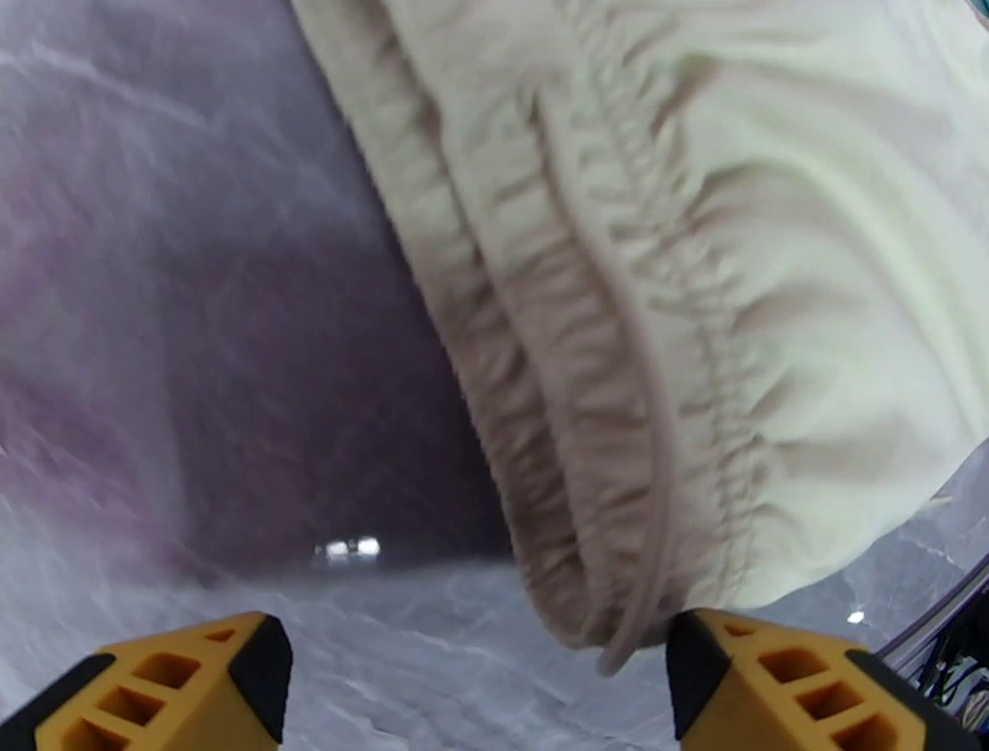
Camera distance of the cream garment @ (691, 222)?

9.5 centimeters

Q: lateral offset of the cream garment from the end effector's fingertips.

right 4.1 centimeters

From the camera's perspective on the wrist, up or down to point at the cream garment?

up

